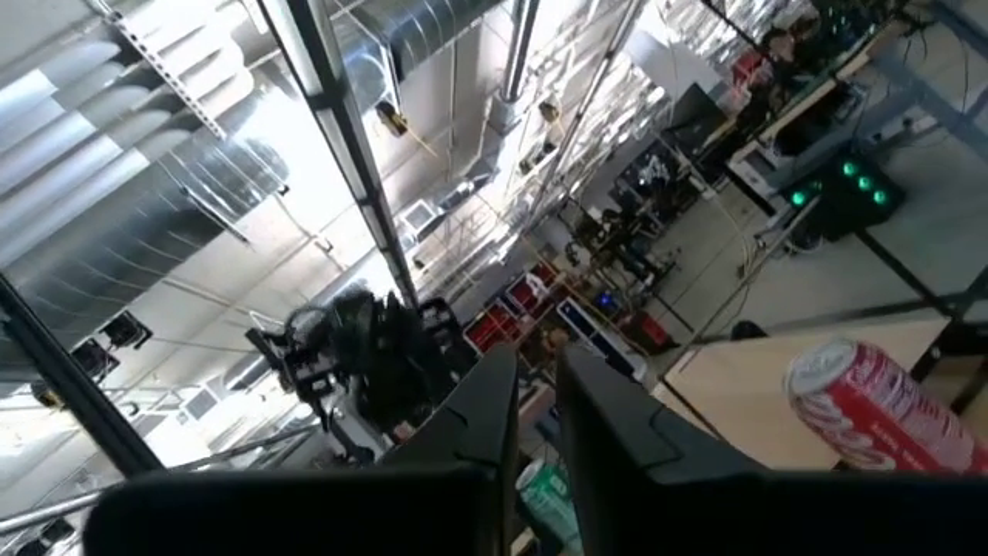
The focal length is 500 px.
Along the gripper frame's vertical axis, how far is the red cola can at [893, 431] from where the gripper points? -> down by 13.0 cm
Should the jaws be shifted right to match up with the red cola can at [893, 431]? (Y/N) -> Y
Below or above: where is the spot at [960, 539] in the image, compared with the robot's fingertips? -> below
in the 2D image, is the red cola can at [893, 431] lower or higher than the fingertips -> lower
